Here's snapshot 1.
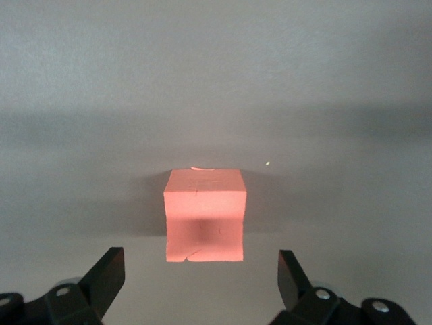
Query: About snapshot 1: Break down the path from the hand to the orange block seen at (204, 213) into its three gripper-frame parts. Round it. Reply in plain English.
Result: Should be 0.00 meters right, 0.02 meters up and 0.03 meters forward.
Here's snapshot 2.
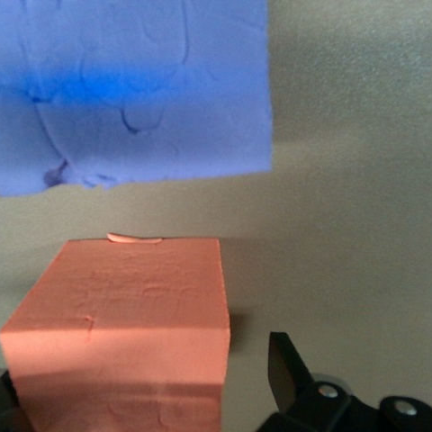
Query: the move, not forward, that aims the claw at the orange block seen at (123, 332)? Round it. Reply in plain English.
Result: 0.01 meters left and 0.04 meters up.
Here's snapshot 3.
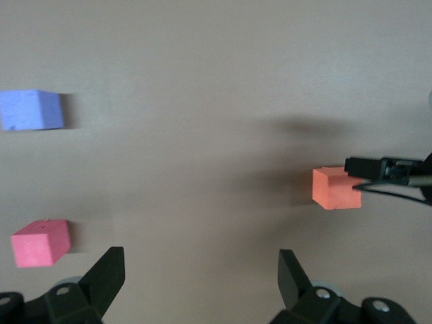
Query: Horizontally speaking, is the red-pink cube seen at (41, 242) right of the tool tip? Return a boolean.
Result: false
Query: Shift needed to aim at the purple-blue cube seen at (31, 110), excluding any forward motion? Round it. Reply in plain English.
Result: Adjust 0.28 meters left and 0.12 meters up.
